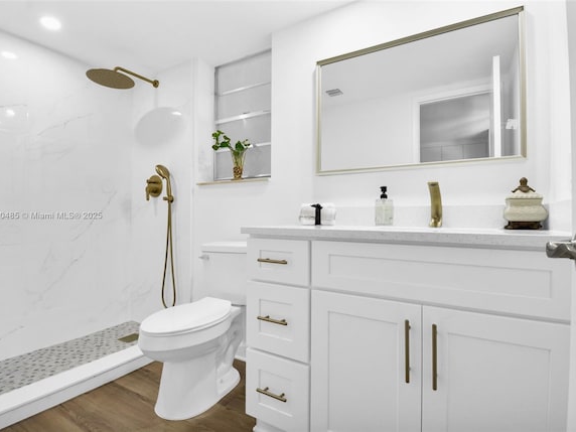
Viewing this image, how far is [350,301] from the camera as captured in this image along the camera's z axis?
109 cm

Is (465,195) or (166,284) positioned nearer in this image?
(465,195)

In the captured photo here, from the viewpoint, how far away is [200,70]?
2.43 m

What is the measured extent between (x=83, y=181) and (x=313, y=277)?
7.43 feet

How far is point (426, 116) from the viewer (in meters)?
1.54

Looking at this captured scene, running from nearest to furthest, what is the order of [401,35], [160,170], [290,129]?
[401,35], [290,129], [160,170]

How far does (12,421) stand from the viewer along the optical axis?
1453mm

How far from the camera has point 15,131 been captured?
7.05ft

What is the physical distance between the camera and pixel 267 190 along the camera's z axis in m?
2.05

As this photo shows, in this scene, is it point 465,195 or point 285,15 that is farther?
point 285,15

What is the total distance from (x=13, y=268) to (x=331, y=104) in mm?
2402

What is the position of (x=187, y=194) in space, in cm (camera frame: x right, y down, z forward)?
(-79, -17, 241)

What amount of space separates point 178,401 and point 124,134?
89.5 inches

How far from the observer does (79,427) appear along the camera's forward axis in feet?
4.67

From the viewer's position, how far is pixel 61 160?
239 centimetres

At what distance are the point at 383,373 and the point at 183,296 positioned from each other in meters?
1.81

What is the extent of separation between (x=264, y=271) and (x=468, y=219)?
991 millimetres

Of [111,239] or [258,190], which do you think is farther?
[111,239]

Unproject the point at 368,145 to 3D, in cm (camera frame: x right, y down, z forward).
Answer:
(45, -39, 169)

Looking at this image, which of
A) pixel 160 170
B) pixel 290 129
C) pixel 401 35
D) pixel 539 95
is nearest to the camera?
pixel 539 95

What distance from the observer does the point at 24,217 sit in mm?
2194

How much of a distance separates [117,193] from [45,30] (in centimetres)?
123

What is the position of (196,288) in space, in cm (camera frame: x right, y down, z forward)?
(-71, 56, 238)
